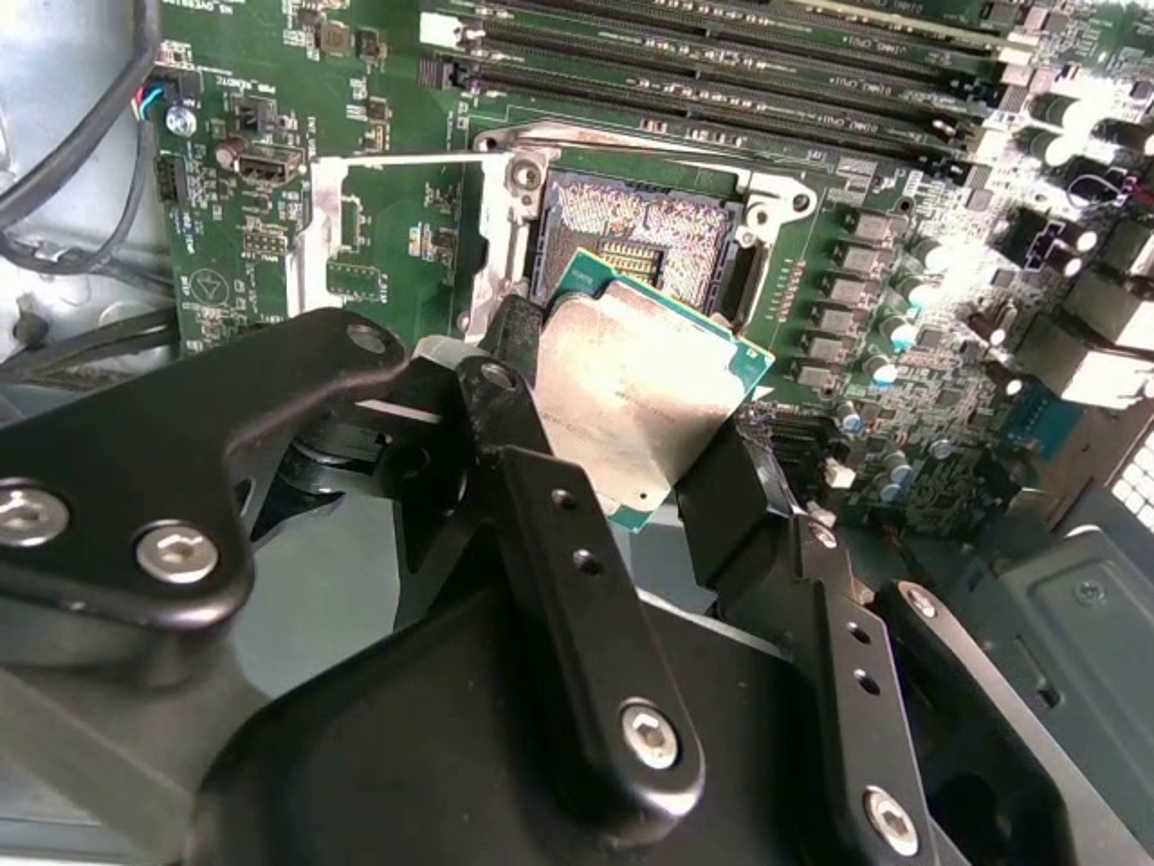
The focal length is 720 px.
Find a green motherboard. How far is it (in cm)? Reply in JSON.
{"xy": [951, 136], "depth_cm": 20.1}
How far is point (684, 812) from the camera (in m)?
0.062
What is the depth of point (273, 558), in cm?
22.1
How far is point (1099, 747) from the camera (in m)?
0.190
